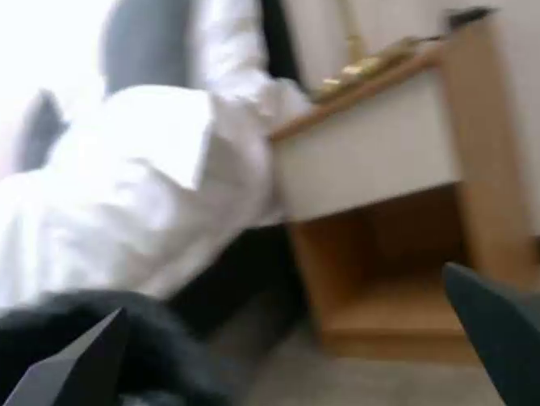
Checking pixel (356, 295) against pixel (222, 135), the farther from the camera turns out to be pixel (356, 295).
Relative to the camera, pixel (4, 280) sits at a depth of 524 millimeters.
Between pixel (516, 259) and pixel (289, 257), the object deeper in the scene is pixel (289, 257).
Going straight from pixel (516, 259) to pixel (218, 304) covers 581 millimeters.
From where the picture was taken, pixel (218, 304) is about 828 millimeters away.
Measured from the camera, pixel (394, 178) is 702 millimeters away.
